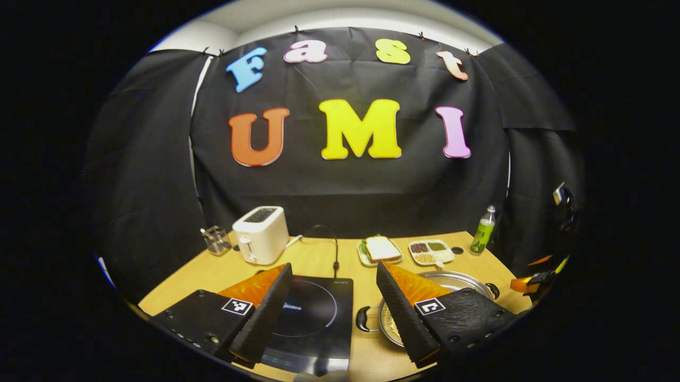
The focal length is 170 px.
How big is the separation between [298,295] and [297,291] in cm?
1.2

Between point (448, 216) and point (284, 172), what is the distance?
0.814 metres

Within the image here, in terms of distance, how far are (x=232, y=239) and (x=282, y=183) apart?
0.364 metres

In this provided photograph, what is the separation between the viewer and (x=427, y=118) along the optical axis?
2.093 feet

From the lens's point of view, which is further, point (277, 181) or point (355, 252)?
point (277, 181)

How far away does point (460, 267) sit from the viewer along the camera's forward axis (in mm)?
368

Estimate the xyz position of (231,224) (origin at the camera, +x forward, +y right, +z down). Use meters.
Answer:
(0.749, -0.571, 0.197)

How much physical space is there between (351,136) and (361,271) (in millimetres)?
577

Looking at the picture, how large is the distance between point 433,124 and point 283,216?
0.785 m

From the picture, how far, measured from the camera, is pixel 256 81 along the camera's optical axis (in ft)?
1.981

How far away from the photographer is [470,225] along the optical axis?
69.3 cm

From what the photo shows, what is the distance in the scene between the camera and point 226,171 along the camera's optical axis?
683mm

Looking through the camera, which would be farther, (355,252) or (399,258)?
(355,252)

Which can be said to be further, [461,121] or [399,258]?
[461,121]

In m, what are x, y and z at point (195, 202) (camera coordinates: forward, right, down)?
(0.639, -0.745, 0.064)

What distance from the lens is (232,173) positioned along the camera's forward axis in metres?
0.688

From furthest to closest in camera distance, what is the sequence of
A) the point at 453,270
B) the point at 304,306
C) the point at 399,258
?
the point at 399,258 > the point at 453,270 > the point at 304,306

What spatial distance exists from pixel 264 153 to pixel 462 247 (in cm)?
92.1

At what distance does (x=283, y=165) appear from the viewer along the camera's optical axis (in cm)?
69.8

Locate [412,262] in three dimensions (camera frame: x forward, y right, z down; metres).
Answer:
(0.466, 0.234, 0.258)

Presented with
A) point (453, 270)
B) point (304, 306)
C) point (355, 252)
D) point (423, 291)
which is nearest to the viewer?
point (423, 291)

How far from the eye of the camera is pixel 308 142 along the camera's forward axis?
2.242 feet

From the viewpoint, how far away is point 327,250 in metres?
0.581
